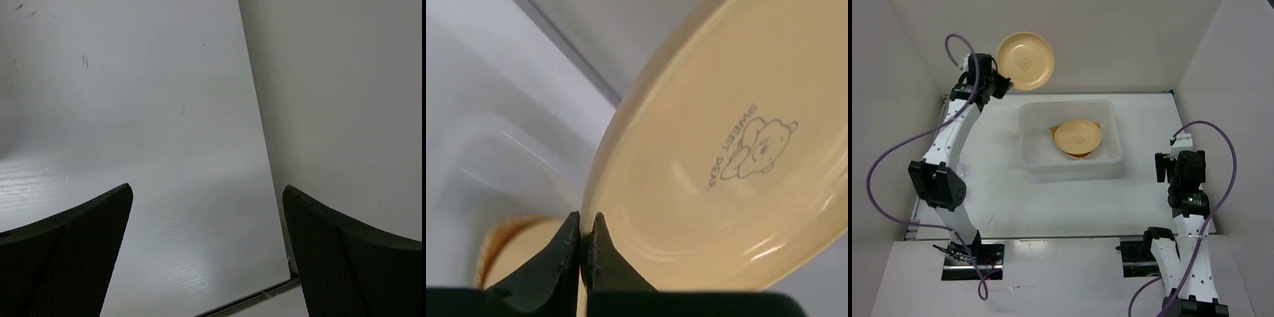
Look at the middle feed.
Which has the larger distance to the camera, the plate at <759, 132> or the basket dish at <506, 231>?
The basket dish.
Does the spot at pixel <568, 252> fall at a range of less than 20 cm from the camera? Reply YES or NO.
YES.
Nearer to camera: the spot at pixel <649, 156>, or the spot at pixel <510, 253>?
The spot at pixel <649, 156>.
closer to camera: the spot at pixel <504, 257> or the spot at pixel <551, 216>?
The spot at pixel <504, 257>.
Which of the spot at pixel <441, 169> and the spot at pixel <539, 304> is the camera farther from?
The spot at pixel <441, 169>.
